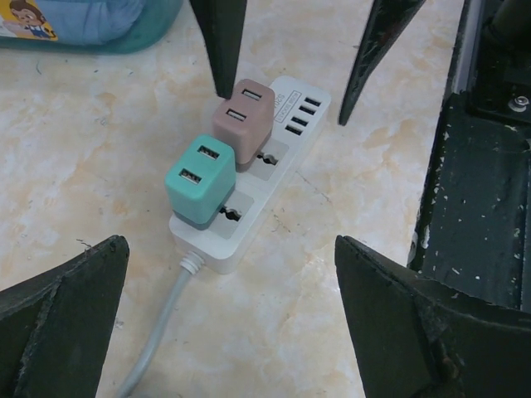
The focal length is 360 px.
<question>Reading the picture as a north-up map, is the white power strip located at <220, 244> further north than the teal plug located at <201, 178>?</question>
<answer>no</answer>
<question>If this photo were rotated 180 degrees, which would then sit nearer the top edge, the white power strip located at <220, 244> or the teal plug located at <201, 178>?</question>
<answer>the white power strip</answer>
